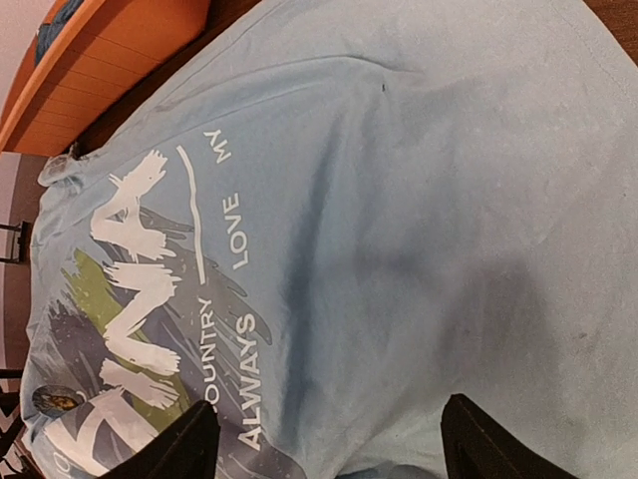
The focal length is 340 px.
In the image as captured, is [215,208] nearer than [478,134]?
No

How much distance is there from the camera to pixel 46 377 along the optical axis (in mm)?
197

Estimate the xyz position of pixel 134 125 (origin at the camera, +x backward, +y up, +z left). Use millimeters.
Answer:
(-260, 101, 171)

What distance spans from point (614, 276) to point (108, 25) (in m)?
0.332

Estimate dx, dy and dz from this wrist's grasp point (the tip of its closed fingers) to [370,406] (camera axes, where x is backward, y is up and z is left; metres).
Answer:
(-0.042, -0.019, -0.019)

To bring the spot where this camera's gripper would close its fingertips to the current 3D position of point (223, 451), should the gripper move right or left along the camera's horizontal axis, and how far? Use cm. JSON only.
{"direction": "left", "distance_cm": 4.8}

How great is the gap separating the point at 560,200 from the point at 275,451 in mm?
164

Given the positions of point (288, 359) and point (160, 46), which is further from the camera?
point (160, 46)

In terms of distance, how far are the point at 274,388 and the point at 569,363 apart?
0.132 metres

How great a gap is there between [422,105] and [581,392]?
0.466 ft

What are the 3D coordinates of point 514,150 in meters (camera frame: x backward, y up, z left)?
(-0.123, 0.037, -0.080)

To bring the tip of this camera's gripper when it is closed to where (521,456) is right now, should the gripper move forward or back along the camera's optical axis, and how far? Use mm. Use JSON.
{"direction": "back", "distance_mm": 39}

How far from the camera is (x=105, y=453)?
13.8cm

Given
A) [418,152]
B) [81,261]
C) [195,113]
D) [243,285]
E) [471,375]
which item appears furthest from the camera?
[81,261]

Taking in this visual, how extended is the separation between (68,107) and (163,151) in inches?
6.28

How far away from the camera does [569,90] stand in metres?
0.113

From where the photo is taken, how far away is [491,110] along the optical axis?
0.426 feet

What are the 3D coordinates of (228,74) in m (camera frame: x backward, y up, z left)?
(-0.210, 0.113, 0.066)

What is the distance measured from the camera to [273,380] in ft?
0.506

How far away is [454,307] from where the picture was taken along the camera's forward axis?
0.126 metres

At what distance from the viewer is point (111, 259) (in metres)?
0.242

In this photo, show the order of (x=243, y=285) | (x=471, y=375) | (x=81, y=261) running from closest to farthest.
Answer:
(x=471, y=375), (x=243, y=285), (x=81, y=261)

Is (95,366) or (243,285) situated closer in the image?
(243,285)

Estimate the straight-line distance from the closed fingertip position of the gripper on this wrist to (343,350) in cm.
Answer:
5.3

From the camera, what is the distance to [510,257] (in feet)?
0.390

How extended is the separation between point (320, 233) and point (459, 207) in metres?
0.064

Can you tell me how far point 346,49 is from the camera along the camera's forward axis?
0.556ft
